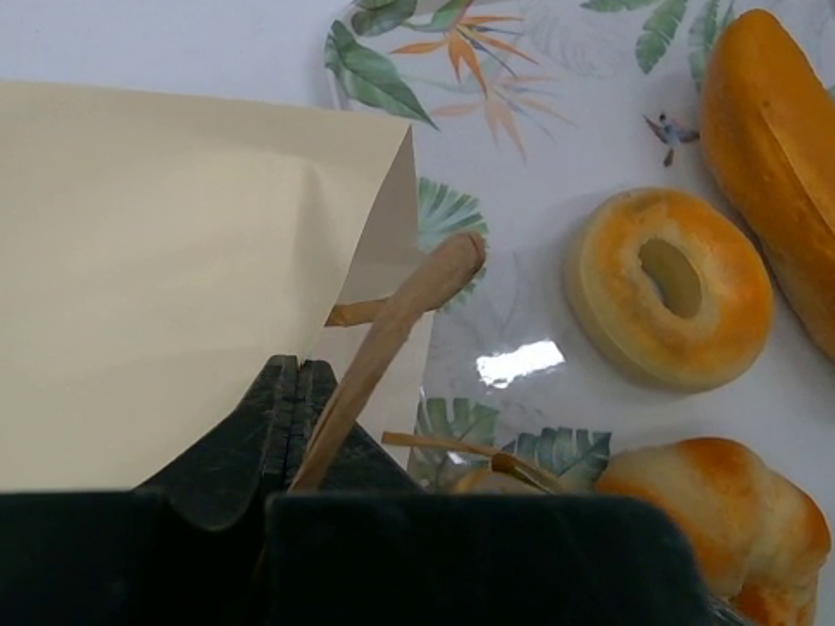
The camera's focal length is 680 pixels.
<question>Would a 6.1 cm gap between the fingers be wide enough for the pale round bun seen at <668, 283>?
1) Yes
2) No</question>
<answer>2) No</answer>
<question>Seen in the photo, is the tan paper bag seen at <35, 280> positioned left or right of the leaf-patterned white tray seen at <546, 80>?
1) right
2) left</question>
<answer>2) left</answer>
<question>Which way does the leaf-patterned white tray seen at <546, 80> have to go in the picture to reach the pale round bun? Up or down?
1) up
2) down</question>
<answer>2) down</answer>
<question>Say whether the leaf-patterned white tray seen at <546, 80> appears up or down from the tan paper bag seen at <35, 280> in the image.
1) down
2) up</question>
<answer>2) up</answer>
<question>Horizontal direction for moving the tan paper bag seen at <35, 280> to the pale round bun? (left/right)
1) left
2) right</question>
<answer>2) right</answer>
